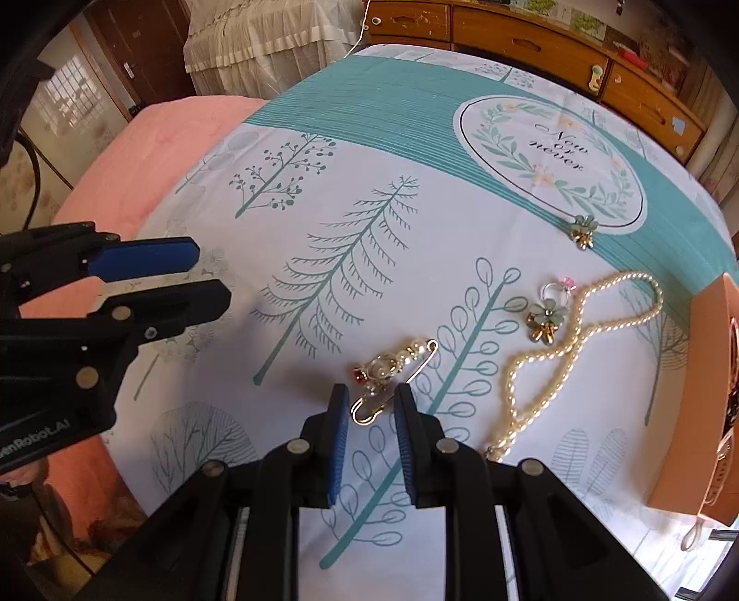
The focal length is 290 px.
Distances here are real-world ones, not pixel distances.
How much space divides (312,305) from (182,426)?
0.113m

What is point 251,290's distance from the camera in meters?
0.162

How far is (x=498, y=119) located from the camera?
19.8 cm

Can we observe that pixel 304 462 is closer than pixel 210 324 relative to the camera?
Yes

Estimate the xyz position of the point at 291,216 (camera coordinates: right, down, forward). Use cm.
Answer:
(-5.4, -6.9, 17.8)

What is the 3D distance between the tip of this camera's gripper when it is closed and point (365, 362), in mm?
18

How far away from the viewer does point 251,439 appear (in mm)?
130

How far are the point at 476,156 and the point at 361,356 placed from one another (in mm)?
171

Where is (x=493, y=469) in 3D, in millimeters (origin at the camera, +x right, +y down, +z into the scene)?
(35, 43, 67)

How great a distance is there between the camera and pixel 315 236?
0.553 feet

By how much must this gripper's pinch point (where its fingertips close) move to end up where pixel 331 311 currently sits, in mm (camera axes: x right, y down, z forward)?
(-22, -40, 20)

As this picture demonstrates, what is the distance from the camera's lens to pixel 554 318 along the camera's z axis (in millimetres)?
128

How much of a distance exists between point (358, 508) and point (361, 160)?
0.223 meters

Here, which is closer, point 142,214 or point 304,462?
point 304,462

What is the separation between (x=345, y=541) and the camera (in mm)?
107

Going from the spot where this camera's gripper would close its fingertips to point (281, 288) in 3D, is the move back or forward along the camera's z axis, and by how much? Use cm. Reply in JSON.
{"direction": "forward", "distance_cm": 2.9}

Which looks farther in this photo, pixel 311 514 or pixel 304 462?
pixel 311 514

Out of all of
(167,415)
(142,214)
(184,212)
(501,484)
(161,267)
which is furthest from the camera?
(142,214)

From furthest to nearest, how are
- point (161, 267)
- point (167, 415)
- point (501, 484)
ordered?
point (167, 415), point (161, 267), point (501, 484)

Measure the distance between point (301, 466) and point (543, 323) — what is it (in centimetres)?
13.0

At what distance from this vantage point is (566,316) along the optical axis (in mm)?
130

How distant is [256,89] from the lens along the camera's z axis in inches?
40.98

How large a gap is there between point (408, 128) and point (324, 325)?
7.21 inches

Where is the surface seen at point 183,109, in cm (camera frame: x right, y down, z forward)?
(-69.5, -77.4, 65.1)

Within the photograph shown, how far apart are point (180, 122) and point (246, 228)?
0.899m

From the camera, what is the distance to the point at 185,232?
19.4 cm

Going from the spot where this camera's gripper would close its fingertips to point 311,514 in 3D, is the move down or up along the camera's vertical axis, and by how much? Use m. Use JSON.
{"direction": "down", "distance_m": 0.061}
